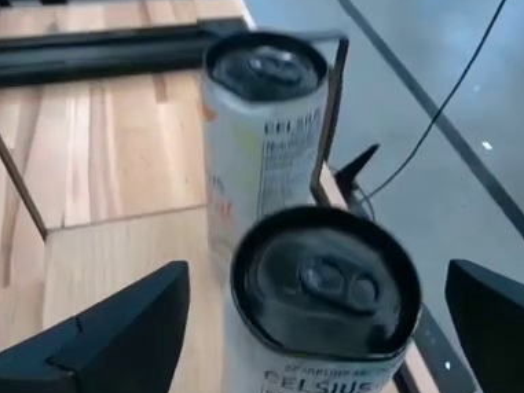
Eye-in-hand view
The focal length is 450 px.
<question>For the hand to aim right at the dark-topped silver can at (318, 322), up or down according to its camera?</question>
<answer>down</answer>
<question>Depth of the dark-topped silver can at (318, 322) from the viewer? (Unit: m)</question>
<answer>0.109 metres</answer>
